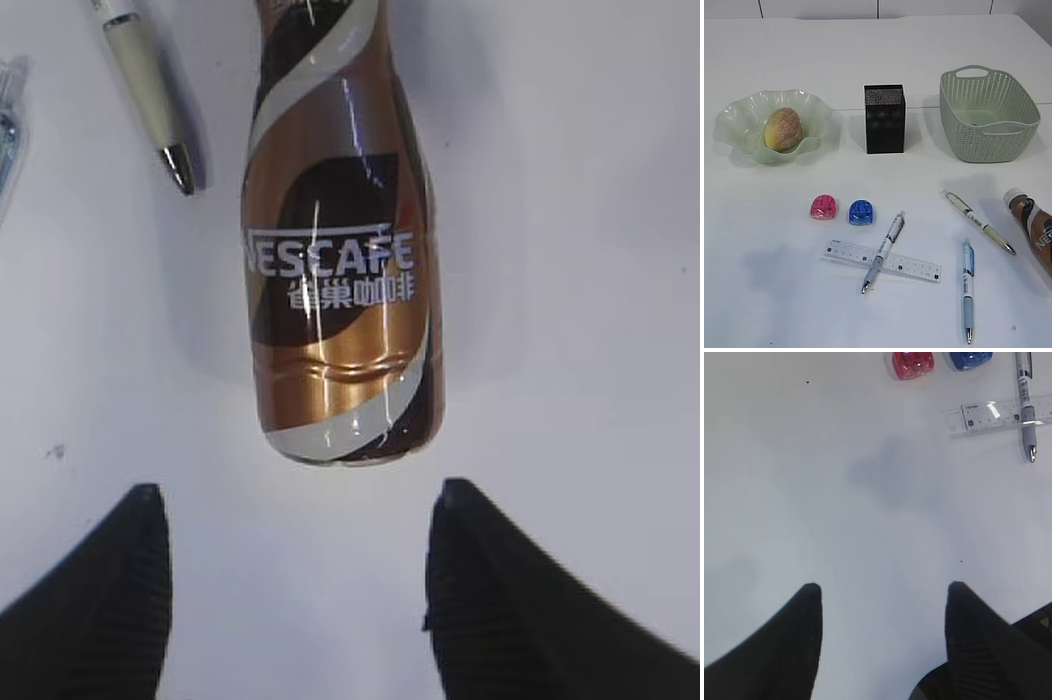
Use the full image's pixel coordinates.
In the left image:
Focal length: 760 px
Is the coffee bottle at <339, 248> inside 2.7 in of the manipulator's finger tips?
No.
